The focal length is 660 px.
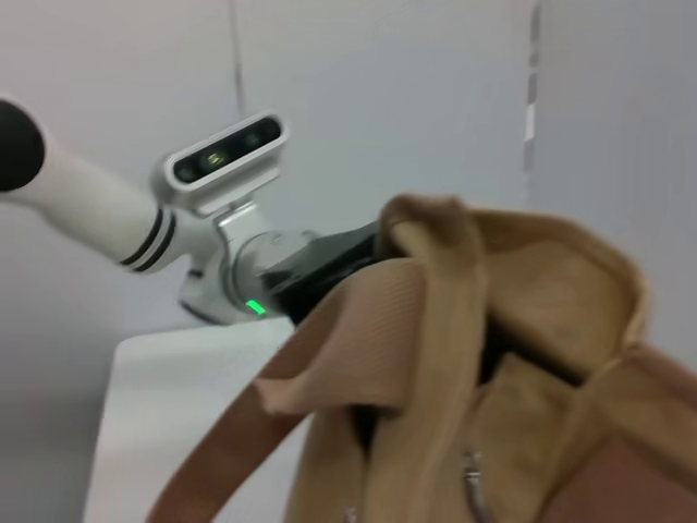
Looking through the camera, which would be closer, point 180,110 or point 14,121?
point 14,121

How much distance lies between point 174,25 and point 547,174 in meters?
0.54

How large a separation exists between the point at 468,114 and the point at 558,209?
0.19m

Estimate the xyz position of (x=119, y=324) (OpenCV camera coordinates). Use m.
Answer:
(-0.302, 0.077, 0.849)

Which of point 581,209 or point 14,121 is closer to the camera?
point 14,121

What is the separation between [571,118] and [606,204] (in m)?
0.13

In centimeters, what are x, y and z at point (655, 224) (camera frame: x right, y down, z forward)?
(34.4, -4.5, 76.5)

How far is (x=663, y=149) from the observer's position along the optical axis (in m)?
0.73

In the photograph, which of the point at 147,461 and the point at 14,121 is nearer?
the point at 14,121

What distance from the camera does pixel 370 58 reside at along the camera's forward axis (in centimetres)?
84.8

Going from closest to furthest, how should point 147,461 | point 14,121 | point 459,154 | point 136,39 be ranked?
point 14,121
point 147,461
point 136,39
point 459,154

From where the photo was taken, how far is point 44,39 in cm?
75.6

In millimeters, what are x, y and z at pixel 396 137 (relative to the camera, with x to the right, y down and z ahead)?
(56, -170, 892)

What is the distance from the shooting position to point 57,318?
0.83 meters

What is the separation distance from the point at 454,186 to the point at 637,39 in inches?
11.65

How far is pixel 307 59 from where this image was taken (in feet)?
2.73

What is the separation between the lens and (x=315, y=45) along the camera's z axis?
0.83m

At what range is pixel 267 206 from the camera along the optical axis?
0.88 m

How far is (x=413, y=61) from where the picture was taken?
0.86 meters

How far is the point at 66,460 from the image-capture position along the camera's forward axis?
2.958 ft

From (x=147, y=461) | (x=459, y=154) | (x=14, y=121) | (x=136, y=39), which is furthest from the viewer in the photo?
(x=459, y=154)

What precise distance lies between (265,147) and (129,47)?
1.590 feet

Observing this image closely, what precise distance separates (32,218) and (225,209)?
490 millimetres
